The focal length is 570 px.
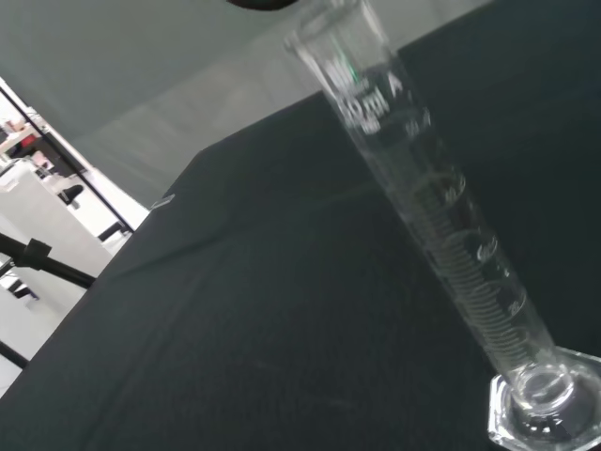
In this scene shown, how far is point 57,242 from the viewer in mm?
2757

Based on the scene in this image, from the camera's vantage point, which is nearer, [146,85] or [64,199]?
[146,85]

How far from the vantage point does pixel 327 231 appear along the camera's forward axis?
522 mm

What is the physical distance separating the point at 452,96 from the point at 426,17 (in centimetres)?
110.2

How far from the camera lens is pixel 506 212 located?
0.396 metres

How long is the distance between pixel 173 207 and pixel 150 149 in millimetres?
1608

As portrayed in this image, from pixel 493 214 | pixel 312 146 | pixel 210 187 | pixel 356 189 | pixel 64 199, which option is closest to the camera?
pixel 493 214

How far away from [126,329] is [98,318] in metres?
0.088

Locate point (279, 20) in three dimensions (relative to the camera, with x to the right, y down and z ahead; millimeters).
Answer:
(-74, -638, 1781)

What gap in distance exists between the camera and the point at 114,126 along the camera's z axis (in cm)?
235.1

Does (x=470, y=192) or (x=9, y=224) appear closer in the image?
(x=470, y=192)

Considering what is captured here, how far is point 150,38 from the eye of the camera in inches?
78.19

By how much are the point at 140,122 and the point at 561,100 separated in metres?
2.032

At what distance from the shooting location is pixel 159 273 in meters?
0.678

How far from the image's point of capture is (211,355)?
47.0 centimetres

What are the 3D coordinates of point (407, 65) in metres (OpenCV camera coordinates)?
(0.136, -0.212, 0.757)

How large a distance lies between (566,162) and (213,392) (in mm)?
302

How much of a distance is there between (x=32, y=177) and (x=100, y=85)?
0.773 m

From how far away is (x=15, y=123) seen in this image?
7118 mm

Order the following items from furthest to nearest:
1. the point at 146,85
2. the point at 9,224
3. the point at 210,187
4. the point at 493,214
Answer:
the point at 9,224
the point at 146,85
the point at 210,187
the point at 493,214

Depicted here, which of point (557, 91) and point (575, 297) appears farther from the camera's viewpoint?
point (557, 91)

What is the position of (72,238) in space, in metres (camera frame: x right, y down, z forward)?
(-1.128, 0.058, 2.830)

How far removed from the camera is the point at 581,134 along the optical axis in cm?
41.6
